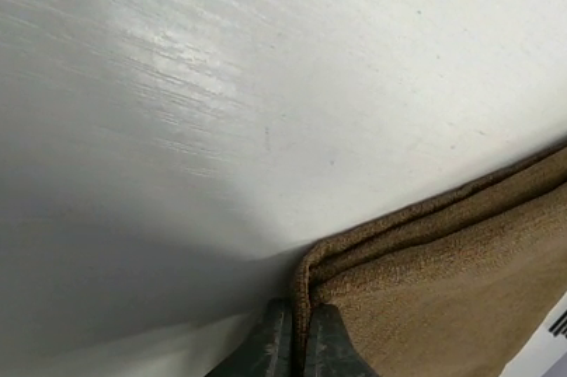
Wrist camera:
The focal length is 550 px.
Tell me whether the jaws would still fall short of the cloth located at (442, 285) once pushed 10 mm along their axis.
Yes
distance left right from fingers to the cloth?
Right by 44 mm
